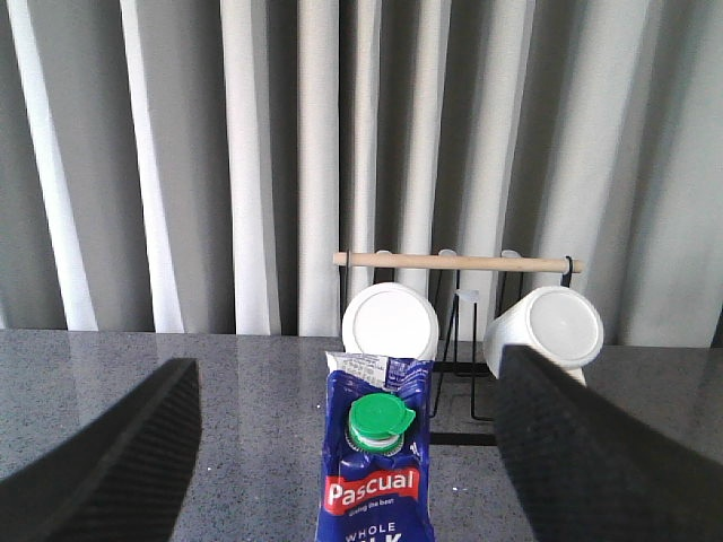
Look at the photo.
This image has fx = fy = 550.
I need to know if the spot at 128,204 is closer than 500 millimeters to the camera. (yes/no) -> No
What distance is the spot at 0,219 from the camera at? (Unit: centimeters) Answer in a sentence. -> From where the picture was taken, the spot at 0,219 is about 70.0 centimeters away.
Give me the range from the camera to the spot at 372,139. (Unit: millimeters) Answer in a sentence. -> Along the camera's viewing axis, the spot at 372,139 is 613 millimeters out.
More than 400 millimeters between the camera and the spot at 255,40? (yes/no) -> Yes
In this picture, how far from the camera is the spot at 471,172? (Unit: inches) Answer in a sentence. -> From where the picture was taken, the spot at 471,172 is about 25.9 inches away.
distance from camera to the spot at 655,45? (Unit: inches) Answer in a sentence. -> The spot at 655,45 has a depth from the camera of 24.3 inches.
